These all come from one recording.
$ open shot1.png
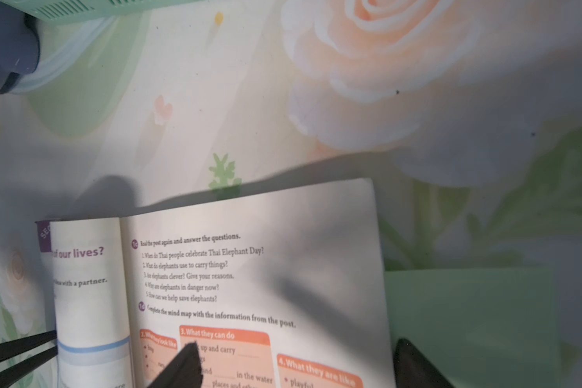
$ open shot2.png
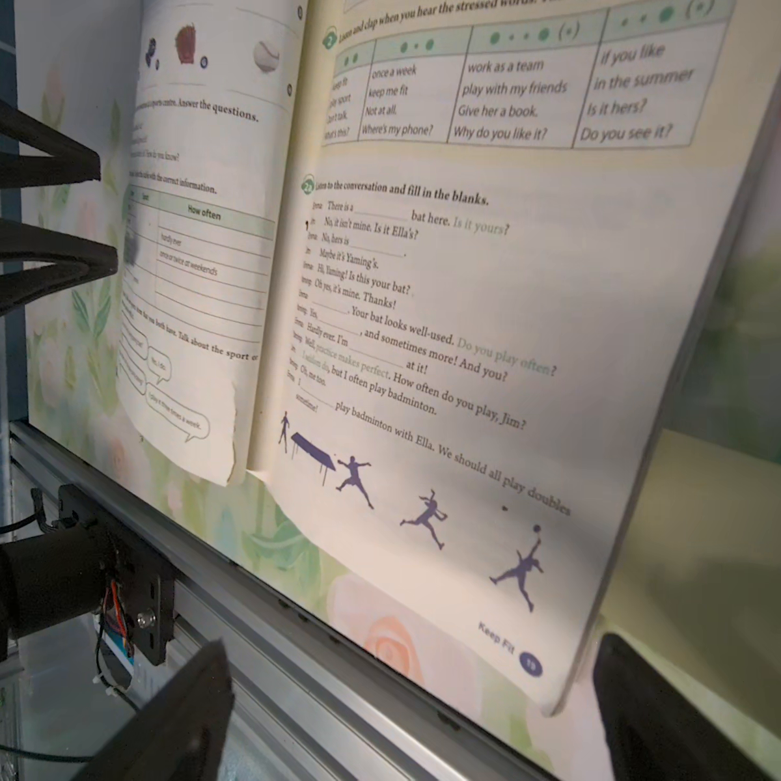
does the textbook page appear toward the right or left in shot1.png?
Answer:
Left
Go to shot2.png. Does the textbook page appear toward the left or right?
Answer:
Right
